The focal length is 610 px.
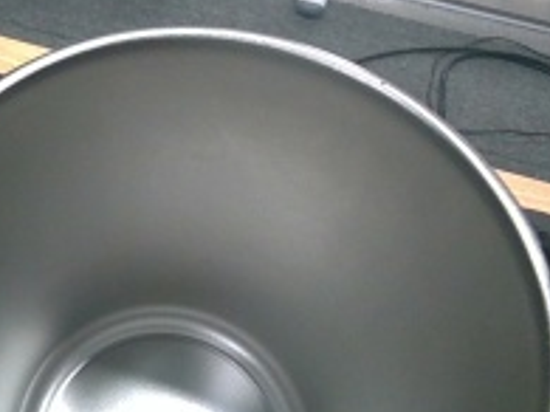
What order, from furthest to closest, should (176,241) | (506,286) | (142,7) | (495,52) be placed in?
1. (495,52)
2. (142,7)
3. (176,241)
4. (506,286)

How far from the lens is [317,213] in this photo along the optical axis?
0.10 metres

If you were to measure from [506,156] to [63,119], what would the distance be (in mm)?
1443

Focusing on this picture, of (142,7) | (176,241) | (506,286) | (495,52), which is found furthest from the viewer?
(495,52)

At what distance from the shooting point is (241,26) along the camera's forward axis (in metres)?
1.52

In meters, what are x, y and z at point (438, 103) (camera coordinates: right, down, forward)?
(0.360, -0.236, 1.497)

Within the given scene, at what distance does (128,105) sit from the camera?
91 millimetres

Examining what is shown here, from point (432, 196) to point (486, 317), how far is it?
0.69 inches

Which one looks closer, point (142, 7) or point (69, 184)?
point (69, 184)

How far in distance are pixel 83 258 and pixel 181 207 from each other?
1.9 cm

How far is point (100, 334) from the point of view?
0.11 m

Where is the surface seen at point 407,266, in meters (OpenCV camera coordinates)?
(0.019, 0.009, 0.096)

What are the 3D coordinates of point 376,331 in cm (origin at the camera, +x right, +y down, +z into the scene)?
(1.5, 1.9, 10.1)

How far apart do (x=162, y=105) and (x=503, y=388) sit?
60mm

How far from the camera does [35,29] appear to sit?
1.38 m

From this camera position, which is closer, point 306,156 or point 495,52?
point 306,156

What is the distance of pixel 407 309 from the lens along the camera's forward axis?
0.10 meters

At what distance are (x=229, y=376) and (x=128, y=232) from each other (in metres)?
0.04

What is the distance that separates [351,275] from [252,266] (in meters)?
0.02

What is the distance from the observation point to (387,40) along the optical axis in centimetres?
160.1

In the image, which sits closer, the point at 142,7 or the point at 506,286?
the point at 506,286

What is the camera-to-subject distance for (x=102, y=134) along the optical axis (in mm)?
92

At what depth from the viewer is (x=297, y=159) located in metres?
0.10
